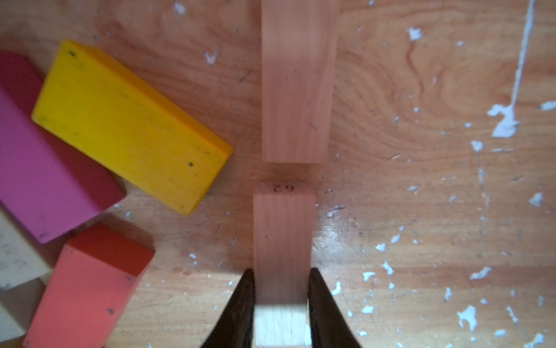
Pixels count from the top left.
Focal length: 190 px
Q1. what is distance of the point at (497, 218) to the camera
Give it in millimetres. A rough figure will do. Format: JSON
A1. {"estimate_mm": 98}

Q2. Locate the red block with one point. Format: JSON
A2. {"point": [87, 289]}

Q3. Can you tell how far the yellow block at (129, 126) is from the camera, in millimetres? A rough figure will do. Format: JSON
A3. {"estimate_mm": 67}

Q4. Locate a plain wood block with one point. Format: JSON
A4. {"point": [282, 235]}

